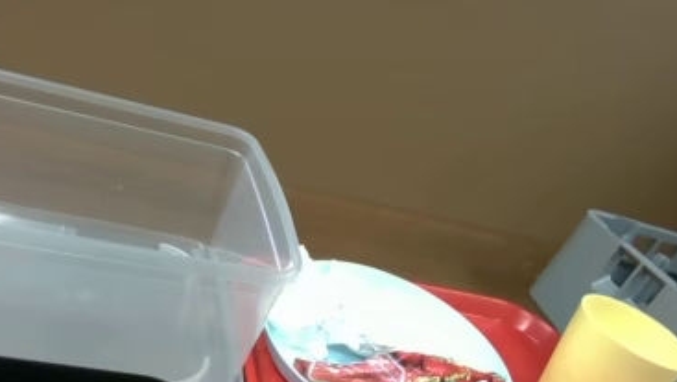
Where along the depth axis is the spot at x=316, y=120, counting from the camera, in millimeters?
Roughly 633 mm
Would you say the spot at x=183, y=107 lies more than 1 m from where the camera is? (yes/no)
No
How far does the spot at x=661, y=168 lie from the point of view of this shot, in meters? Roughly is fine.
Roughly 0.80 m
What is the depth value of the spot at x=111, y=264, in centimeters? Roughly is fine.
Roughly 25 cm
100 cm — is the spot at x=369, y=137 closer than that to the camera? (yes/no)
Yes
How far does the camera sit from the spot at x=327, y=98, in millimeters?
Roughly 625 mm
